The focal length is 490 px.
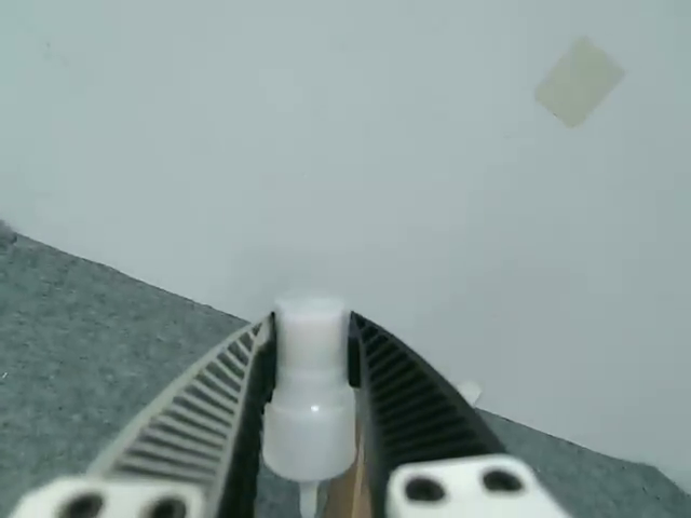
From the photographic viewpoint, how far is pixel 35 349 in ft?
1.319

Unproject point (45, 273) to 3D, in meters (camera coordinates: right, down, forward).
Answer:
(-0.289, 0.010, 0.474)

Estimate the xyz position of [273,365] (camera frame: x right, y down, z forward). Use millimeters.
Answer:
(-18, 27, 128)

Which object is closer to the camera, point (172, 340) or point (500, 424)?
point (172, 340)

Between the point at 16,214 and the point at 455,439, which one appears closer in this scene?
the point at 455,439

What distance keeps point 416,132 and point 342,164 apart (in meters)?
0.082

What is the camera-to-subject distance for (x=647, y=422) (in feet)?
2.338

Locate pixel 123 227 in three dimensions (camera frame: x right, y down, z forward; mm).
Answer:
(-241, -40, 535)

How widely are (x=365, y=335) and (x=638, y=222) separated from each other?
1.697 feet

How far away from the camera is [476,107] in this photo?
1.561 ft

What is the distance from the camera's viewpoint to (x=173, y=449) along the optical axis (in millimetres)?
84

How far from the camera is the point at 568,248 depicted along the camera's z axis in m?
0.556

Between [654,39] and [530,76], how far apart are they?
10.6 cm

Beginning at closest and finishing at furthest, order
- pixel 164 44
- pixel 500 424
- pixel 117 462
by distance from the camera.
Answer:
pixel 117 462, pixel 164 44, pixel 500 424

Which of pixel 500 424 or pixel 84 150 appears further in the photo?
pixel 500 424

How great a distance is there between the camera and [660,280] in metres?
0.571

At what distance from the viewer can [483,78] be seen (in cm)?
46.1

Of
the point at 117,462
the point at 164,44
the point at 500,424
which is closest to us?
the point at 117,462

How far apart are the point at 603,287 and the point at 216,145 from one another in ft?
1.549

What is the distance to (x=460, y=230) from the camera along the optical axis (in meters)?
0.548

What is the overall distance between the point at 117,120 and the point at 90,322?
19.9 centimetres

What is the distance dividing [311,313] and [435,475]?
6.4 centimetres

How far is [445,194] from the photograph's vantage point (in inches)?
20.67
